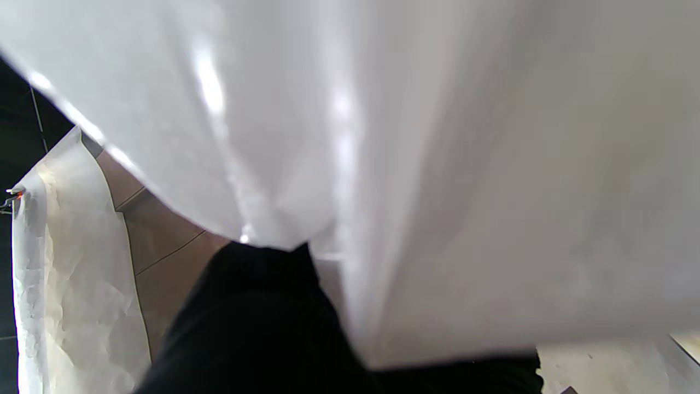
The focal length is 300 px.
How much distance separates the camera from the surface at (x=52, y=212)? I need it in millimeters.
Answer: I'd estimate 848 millimeters.
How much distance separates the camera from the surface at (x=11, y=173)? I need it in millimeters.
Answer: I'd estimate 2045 millimeters.
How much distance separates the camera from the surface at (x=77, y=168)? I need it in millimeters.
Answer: I'd estimate 898 millimeters.
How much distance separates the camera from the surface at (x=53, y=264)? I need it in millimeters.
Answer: I'd estimate 771 millimeters.
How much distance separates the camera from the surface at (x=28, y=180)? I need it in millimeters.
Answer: I'd estimate 926 millimeters.
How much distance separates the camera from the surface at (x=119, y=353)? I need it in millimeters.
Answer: I'd estimate 634 millimeters.
